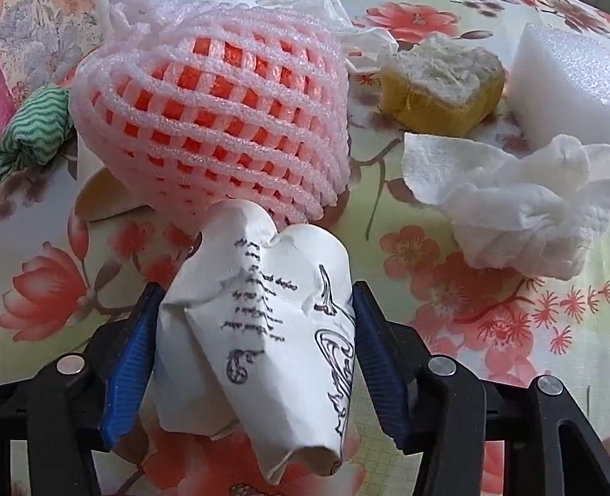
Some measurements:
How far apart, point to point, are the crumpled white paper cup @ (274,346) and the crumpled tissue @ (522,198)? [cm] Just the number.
9.2
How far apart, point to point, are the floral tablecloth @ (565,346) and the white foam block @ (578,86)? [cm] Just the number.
10.9
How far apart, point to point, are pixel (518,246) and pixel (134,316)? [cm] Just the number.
11.9
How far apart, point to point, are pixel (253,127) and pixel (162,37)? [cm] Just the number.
3.7
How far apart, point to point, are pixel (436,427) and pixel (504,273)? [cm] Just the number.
9.4
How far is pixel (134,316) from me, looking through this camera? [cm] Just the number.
9.5
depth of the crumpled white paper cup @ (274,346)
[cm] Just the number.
8.0
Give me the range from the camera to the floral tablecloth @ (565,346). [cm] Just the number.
12.5
